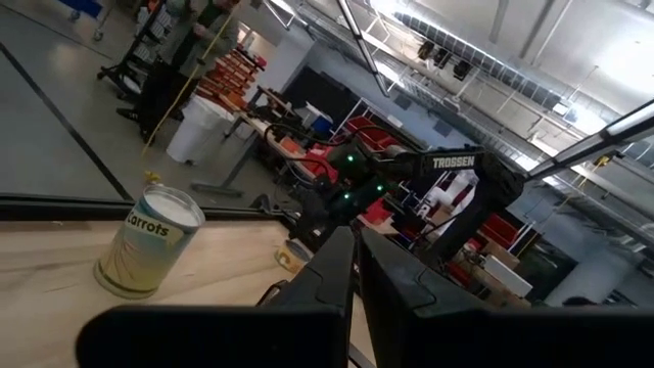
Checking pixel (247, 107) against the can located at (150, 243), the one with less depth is the can located at (150, 243).
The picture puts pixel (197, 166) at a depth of 3.55 m.
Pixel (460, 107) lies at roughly 4.52 m from the camera.
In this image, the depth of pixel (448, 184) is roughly 2.44 m.
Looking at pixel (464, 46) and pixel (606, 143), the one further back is pixel (464, 46).
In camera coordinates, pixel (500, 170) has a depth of 0.67 m.
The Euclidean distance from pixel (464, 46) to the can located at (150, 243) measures 4.08 m.
